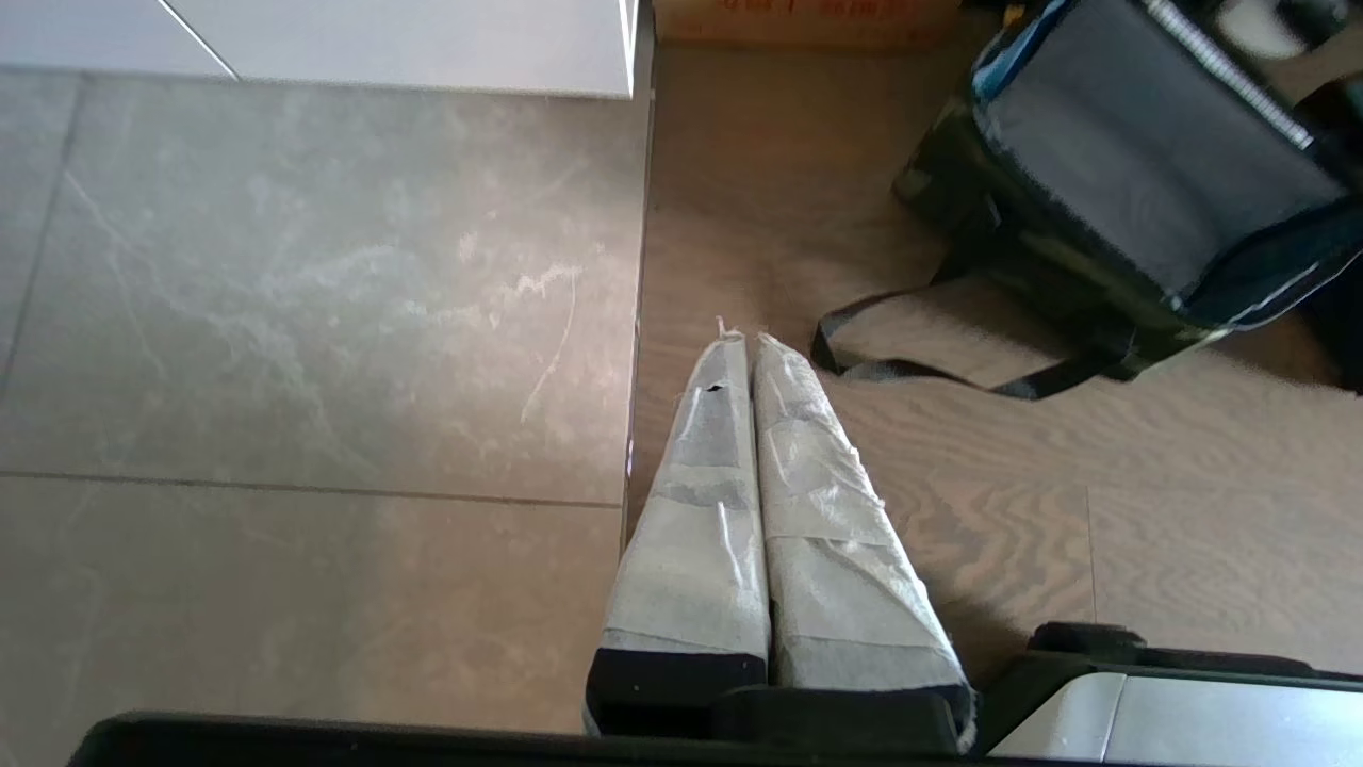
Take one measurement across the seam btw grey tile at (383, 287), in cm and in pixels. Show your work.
True span ≈ 60.9 cm
Edge pixels: (43, 268), (634, 302)
Apparent span = √((634 - 43)² + (302 - 268)²) = 592 px
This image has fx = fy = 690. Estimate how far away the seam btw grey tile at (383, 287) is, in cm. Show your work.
Depth = focal length × true span / apparent span = 690 × 60.9 / 592 = 71.0 cm
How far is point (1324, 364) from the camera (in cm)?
68.7
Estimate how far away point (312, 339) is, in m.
0.674
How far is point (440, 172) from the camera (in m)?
0.718
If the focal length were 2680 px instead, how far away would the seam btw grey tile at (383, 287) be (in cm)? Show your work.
Depth = focal length × true span / apparent span = 2680 × 60.9 / 592 = 275.7 cm
